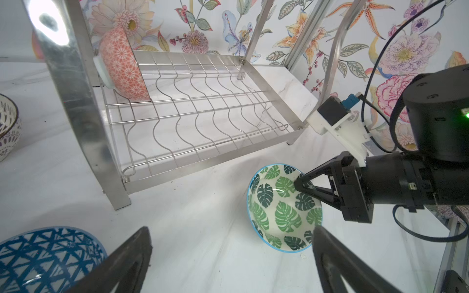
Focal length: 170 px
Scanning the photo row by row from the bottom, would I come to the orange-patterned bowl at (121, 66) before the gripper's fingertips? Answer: No
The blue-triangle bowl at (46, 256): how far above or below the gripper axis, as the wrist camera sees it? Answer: Down by 8.8cm
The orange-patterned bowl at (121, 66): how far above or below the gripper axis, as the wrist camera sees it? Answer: Up by 7.3cm
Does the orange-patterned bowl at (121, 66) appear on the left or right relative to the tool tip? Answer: Left
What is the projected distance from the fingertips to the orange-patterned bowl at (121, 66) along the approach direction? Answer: 20.5cm
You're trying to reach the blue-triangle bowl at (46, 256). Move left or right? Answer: Left
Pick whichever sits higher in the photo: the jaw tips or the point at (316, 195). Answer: The point at (316, 195)
